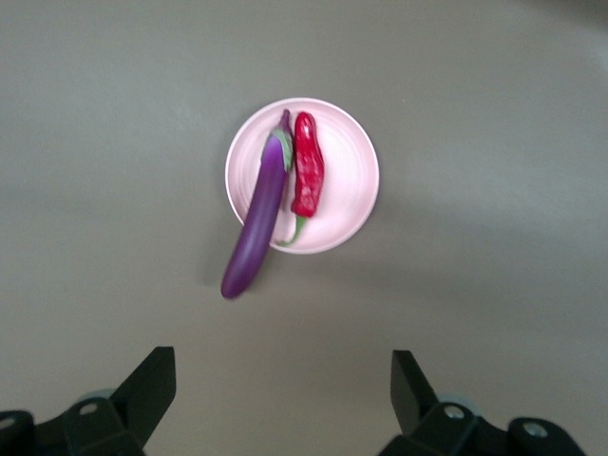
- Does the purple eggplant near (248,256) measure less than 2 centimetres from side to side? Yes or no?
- No
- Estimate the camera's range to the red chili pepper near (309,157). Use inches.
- 18.2 inches
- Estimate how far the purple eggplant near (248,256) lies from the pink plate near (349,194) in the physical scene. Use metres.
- 0.160 metres
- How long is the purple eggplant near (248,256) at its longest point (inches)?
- 8.9 inches
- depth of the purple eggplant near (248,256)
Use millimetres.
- 449 millimetres
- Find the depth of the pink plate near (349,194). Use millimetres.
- 501 millimetres
